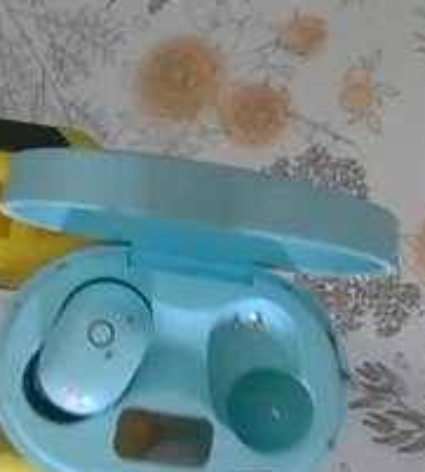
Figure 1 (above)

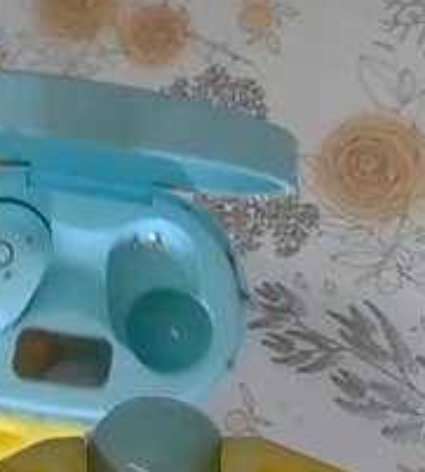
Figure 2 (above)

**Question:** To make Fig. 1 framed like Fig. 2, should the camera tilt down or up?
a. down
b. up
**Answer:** a

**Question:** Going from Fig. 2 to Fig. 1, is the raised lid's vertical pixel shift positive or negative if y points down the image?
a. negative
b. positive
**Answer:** b

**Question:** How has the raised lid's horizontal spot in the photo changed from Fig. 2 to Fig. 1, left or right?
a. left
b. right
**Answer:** b

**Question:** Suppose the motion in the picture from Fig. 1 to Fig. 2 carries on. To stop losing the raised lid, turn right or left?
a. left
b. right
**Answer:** a

